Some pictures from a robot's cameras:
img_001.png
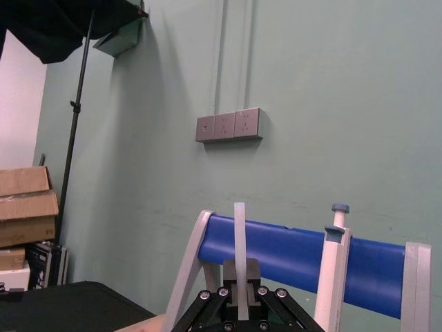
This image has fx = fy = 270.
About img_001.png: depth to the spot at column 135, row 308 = 26.2 inches
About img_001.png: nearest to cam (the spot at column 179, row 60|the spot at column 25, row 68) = the spot at column 179, row 60
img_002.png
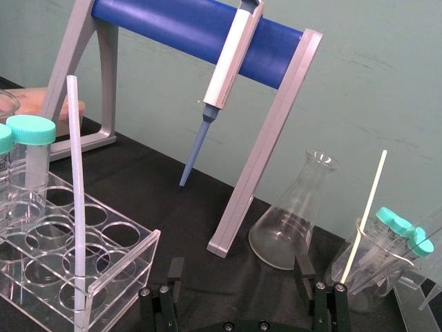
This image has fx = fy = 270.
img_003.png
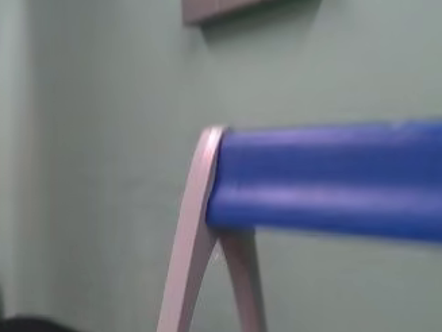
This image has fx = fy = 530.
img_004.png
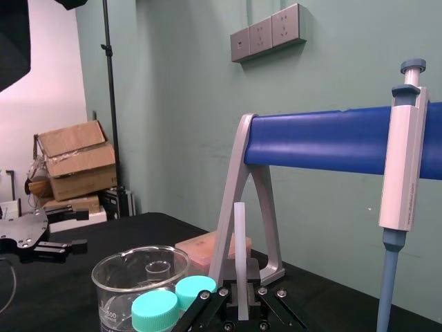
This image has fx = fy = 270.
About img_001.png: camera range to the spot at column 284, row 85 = 32.2 inches
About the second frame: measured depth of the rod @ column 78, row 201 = 8.1 inches
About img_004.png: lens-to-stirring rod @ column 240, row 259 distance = 6.2 inches
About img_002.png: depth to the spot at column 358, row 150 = 26.5 inches
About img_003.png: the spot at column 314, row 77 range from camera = 31.8 inches
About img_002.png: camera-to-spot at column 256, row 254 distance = 14.3 inches
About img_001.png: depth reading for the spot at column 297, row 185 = 29.6 inches
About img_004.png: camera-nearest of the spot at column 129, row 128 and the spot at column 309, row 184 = the spot at column 309, row 184
